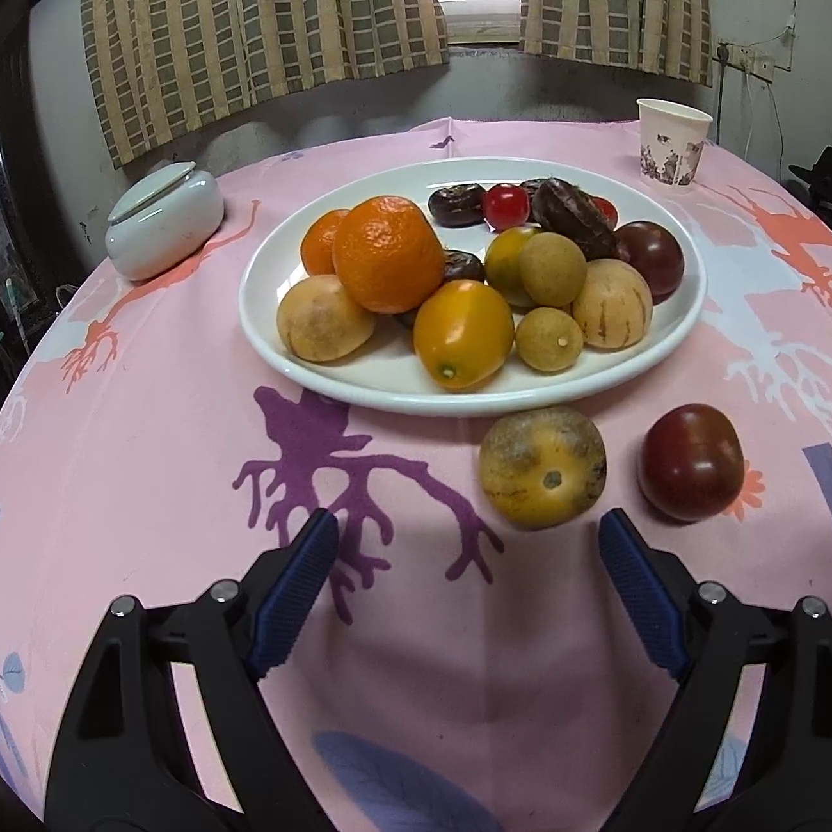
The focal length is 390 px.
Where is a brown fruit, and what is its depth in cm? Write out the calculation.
Position in the image: (539, 460)
Edge pixels: (480, 480), (606, 457)
Size in the image = √((606 - 480)² + (480 - 457)²) = 128 px
True size ≈ 4.0 cm
Depth = focal length · true size / size in the image = 390 · 4.0 / 128 = 12.2 cm
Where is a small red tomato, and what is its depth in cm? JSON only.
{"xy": [507, 206], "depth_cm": 22.3}
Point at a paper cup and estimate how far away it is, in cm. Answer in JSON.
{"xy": [675, 131], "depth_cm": 24.1}
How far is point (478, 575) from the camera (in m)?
0.119
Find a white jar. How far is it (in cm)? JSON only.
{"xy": [173, 209], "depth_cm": 24.9}
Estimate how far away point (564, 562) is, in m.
0.120
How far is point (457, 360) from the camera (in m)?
0.136
